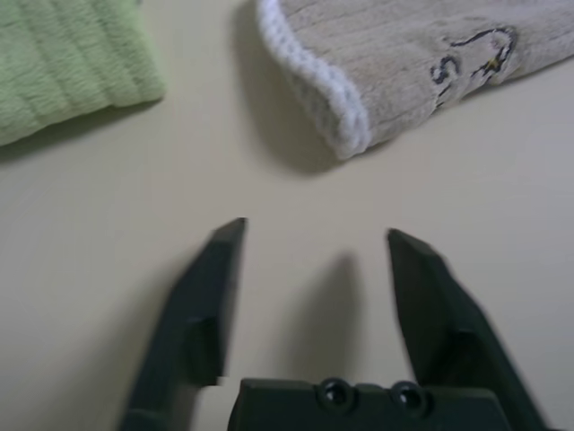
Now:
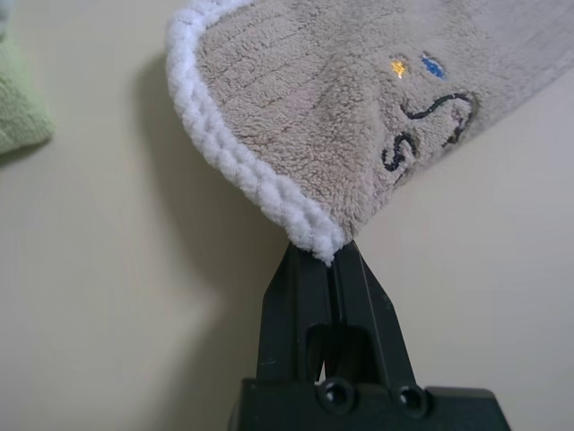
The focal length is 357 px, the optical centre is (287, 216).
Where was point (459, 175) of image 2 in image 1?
[498, 104]
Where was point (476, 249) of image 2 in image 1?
[507, 164]
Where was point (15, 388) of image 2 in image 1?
[127, 219]
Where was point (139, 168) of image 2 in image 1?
[226, 81]
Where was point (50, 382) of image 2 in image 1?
[150, 219]
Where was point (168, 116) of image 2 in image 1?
[252, 45]
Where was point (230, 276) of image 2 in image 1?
[289, 163]
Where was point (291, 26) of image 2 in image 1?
out of view
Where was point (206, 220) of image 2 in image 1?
[274, 121]
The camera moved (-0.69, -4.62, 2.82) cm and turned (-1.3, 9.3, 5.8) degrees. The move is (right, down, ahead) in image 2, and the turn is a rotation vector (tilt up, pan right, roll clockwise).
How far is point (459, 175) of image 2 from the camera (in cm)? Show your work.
Same point in image 1: (498, 104)
Lens distortion: small
With the camera's turn undone = (498, 104) rotated by (1.3, -9.3, -5.8) degrees = (416, 87)
Parallax in y = 87 - 175 = -88 px
Pixels from centre = 87 - 216 = -129 px
Depth = (focal length * move down - pixels from centre * move ahead) / parallax = (357 * (-4.62) - (-129) * 2.82) / (-88) = (-1649.34 - (-363.78)) / (-88) = -1285.56 / (-88) = 14.6 cm
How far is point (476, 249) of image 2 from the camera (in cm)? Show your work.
Same point in image 1: (507, 164)
Lens distortion: small
With the camera's turn undone = (507, 164) rotated by (1.3, -9.3, -5.8) degrees = (428, 143)
Parallax in y = 143 - 249 = -106 px
Pixels from centre = 143 - 216 = -73 px
Depth = (focal length * move down - pixels from centre * move ahead) / parallax = (357 * (-4.62) - (-73) * 2.82) / (-106) = (-1649.34 - (-205.86)) / (-106) = -1443.48 / (-106) = 13.6 cm
